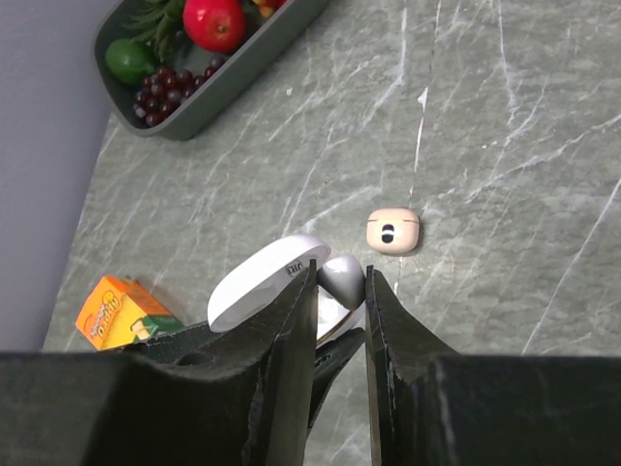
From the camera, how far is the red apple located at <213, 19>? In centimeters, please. 54.4 centimeters
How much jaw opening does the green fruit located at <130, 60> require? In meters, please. 0.068 meters
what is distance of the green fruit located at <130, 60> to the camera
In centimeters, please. 60.4 centimeters
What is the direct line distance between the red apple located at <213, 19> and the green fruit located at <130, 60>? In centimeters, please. 15.1 centimeters
